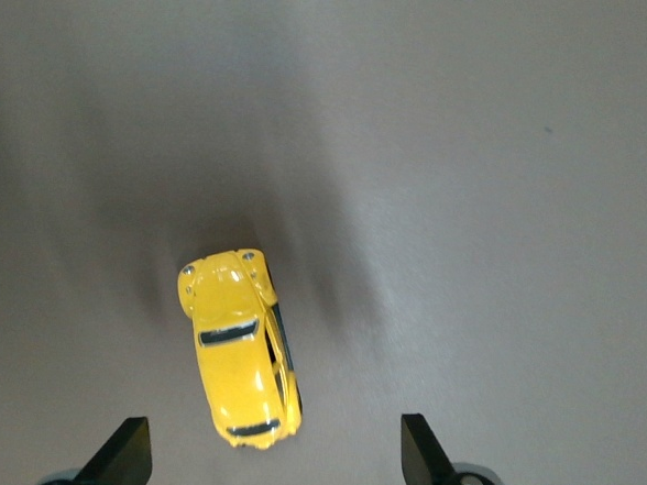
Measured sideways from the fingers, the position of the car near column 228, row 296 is 2.2cm left.
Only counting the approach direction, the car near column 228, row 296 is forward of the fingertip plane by 2.7cm.
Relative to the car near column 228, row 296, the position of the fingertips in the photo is lower.
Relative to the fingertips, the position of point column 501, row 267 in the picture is higher.
